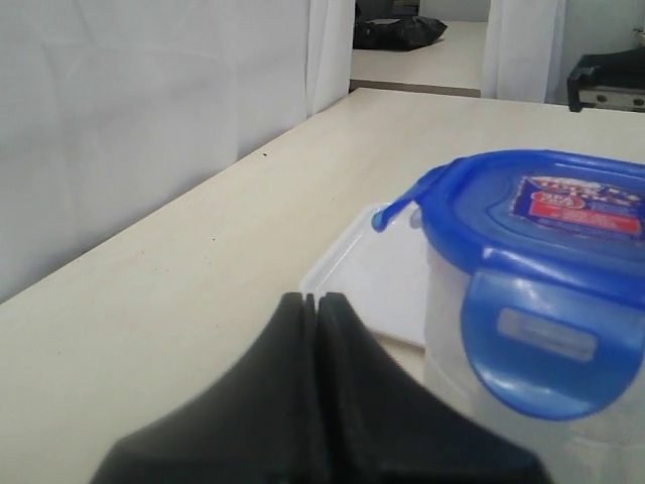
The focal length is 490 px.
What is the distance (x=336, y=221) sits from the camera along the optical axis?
0.502 metres

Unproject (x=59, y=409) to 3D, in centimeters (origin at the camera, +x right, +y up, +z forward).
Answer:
(-15.3, -11.2, 29.5)

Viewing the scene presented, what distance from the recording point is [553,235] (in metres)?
0.120

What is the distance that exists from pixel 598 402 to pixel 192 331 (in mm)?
300

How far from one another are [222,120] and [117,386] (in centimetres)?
37.7

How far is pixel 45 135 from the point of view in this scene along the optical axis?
0.409 m

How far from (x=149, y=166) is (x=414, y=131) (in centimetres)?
41.0

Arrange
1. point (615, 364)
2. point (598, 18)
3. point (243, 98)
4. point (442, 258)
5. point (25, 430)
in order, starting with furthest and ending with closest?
point (598, 18) > point (243, 98) > point (25, 430) > point (442, 258) > point (615, 364)

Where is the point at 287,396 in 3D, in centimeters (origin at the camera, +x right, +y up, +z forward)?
(-0.5, -2.5, 7.0)

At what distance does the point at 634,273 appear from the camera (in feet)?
0.343

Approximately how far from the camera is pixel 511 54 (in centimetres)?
92.3

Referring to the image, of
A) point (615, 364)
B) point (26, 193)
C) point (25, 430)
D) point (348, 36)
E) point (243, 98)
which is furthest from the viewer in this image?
point (348, 36)

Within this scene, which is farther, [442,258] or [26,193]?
[26,193]

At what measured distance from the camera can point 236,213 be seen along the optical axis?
521mm

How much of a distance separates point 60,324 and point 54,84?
7.61 inches

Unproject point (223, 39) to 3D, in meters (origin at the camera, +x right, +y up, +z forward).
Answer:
(-0.115, 0.211, 0.587)

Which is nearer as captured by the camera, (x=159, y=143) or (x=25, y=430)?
(x=25, y=430)

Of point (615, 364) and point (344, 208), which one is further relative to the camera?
point (344, 208)

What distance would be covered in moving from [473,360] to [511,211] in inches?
1.75

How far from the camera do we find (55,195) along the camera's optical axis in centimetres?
42.7

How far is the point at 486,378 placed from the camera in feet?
0.346

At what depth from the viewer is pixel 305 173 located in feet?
2.015

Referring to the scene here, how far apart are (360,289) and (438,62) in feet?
3.296
